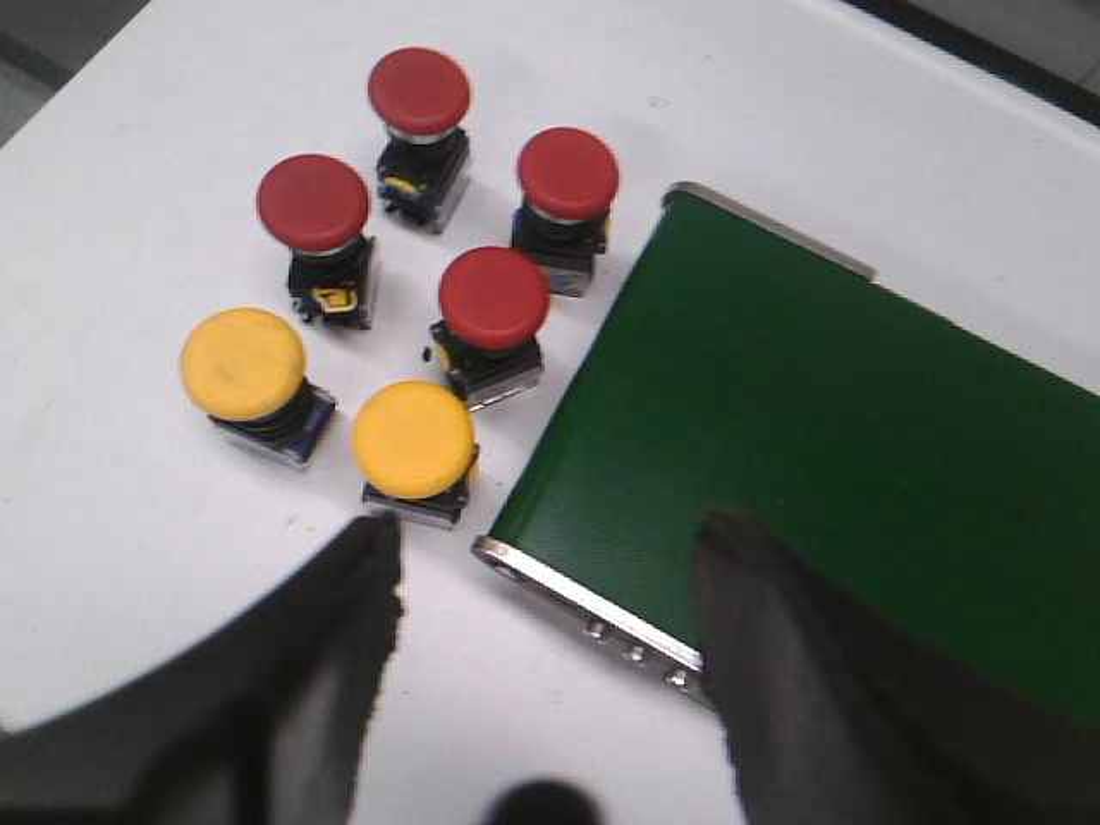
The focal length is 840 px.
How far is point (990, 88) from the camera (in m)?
0.439
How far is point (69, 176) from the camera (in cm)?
36.6
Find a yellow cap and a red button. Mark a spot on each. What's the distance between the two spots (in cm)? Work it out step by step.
Yellow cap: pixel (243, 361), depth ≈ 26.7 cm
Red button: pixel (494, 296), depth ≈ 28.4 cm
Difference in the image plane ≈ 8.1 cm
Depth difference = 28.4 − 26.7 = 1.7 cm
Distance = √(difference in the image plane² + depth difference²) = √(8.1² + 1.7²) = 8.3 cm
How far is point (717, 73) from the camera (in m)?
0.423
